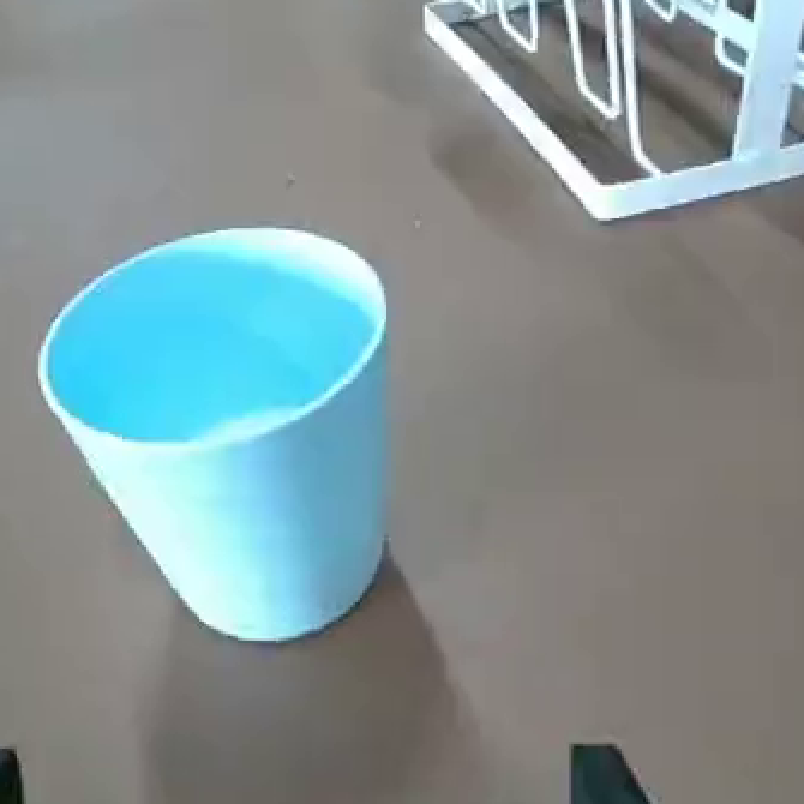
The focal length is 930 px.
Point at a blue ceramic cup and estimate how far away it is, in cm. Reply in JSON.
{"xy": [246, 447], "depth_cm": 17.8}
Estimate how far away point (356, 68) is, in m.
0.496
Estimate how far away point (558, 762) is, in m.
0.207
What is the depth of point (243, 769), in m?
0.216
